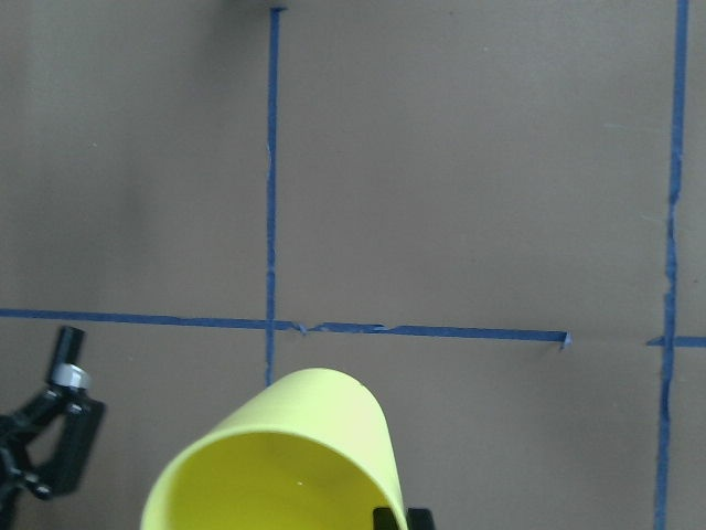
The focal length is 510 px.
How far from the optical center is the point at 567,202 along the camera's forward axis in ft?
1.631

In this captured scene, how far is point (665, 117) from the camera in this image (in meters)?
0.481

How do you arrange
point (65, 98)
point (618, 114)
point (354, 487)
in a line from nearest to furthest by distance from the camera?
point (354, 487) → point (618, 114) → point (65, 98)

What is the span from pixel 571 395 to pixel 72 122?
2.047 ft

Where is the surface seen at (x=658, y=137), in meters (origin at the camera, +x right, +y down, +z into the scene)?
(0.288, -0.119, 0.482)

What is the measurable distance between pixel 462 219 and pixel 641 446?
0.906ft

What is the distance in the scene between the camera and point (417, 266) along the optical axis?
524 mm

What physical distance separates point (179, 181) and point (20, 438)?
1.017 ft

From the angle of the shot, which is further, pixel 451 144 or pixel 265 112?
pixel 265 112

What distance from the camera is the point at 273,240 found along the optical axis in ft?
1.810

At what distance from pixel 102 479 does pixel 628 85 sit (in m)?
0.703

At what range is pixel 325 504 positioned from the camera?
0.209 m

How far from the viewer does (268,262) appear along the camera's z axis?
553mm

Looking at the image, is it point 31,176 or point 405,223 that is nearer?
point 405,223

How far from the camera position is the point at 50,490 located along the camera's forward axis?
340mm

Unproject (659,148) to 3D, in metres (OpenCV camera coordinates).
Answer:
(0.289, -0.109, 0.482)

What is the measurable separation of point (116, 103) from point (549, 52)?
473 mm

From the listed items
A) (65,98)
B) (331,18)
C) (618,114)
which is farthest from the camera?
(65,98)

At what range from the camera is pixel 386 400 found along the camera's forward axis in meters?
0.530

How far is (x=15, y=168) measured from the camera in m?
0.609

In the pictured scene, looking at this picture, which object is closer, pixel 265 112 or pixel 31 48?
pixel 265 112

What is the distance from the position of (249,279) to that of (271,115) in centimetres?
18.0

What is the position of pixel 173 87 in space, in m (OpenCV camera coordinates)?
(-0.202, -0.197, 0.571)
